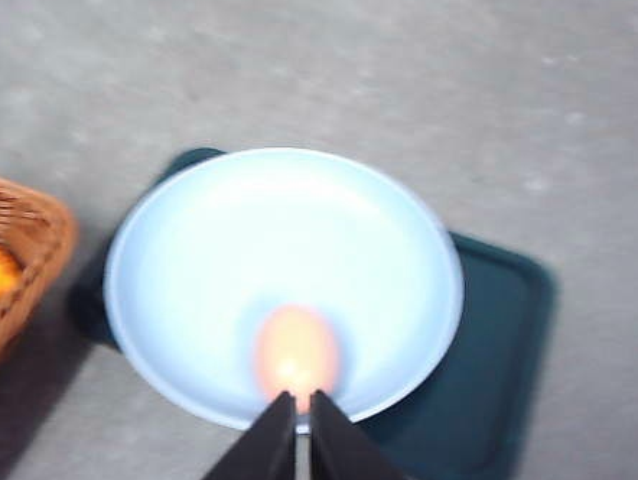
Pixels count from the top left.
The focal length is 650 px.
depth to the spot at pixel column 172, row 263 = 39.4 cm
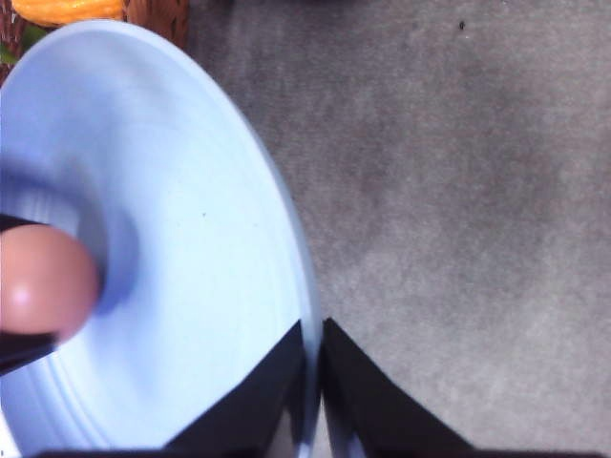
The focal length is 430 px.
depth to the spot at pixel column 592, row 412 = 17.8 cm
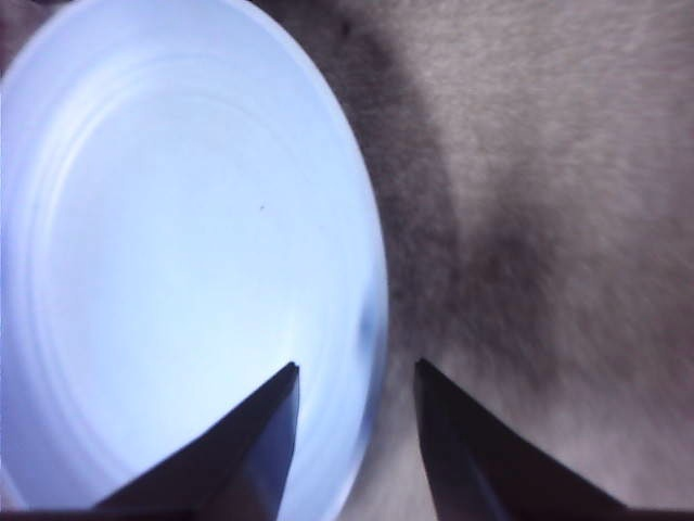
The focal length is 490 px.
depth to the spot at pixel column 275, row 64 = 15.2 cm
